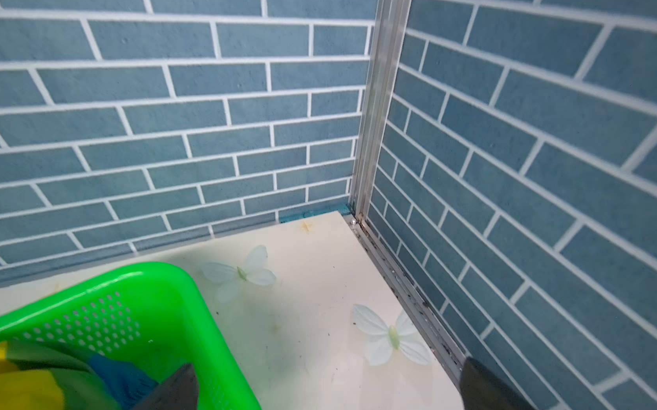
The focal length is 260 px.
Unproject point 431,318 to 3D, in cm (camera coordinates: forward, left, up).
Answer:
(41.8, -16.5, -17.2)

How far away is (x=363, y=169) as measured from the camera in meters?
0.504

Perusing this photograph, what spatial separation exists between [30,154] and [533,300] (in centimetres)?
60.5

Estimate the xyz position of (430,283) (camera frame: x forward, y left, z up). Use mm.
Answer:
(428, -165, -121)

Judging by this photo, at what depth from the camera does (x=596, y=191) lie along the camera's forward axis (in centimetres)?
22.7

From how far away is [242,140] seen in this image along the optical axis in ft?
1.328

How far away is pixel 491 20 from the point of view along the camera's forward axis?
0.289m

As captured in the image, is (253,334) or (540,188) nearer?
(540,188)

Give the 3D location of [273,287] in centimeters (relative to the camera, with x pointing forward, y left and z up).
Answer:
(39.8, 8.4, -12.0)

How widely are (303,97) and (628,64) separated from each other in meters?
0.333

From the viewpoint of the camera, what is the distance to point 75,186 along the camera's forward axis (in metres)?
0.358

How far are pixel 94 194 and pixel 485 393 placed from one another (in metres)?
0.486

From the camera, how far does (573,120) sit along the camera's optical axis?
235mm

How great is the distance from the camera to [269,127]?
0.411 m

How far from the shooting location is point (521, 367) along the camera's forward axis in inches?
12.06

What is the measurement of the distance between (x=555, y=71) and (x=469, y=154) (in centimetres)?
10.8

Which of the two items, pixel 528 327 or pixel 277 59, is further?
pixel 277 59

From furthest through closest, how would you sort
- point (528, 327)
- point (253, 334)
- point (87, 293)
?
point (253, 334), point (528, 327), point (87, 293)

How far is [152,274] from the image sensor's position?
28.8 cm

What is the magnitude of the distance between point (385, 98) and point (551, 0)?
0.219m

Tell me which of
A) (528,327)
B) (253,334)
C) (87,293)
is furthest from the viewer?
(253,334)

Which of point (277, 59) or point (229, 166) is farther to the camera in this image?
point (229, 166)

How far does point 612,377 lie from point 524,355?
7.8 cm
